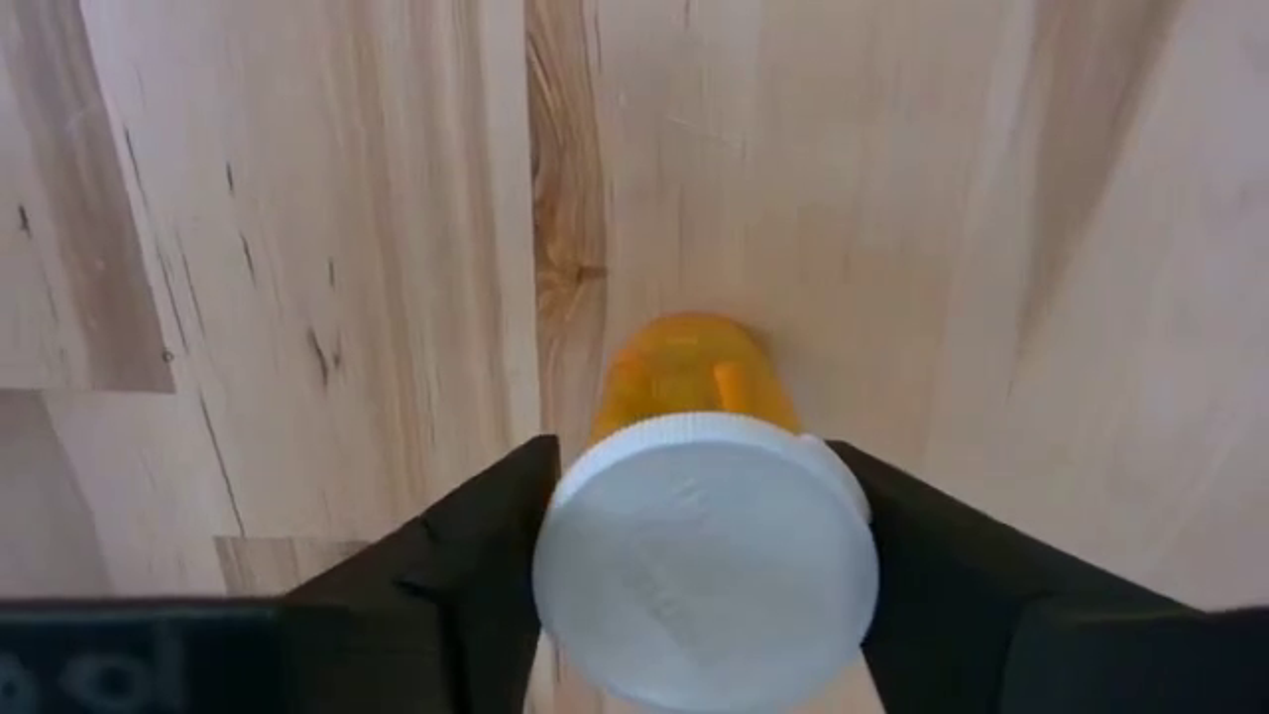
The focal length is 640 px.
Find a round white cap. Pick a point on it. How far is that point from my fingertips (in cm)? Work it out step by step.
Where the fingertips would meet: pixel (698, 475), depth ≈ 11.0 cm
Round white cap: pixel (706, 556), depth ≈ 8.3 cm
Ahead = object depth - fingertip depth = 8.3 - 11.0 = -2.7 cm
Right of the fingertips ≈ -0.1 cm
Down from the fingertips ≈ 0.6 cm
Straight-line distance = sqrt(ahead^2 + right^2 + down^2) = sqrt((-2.7)^2 + (-0.1)^2 + 0.6^2) = 2.8 cm
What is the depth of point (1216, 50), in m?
0.118
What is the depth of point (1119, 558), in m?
0.156
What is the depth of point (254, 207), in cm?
13.7
